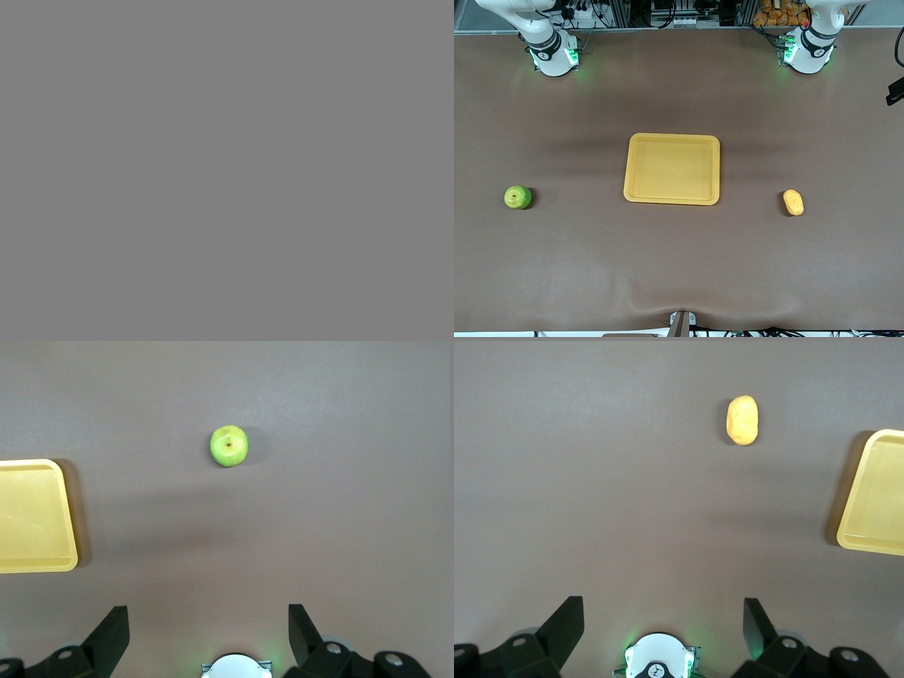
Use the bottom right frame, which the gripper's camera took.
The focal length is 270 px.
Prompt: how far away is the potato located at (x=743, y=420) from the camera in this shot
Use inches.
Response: 20.3

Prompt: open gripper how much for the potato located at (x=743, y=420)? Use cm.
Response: 6.1

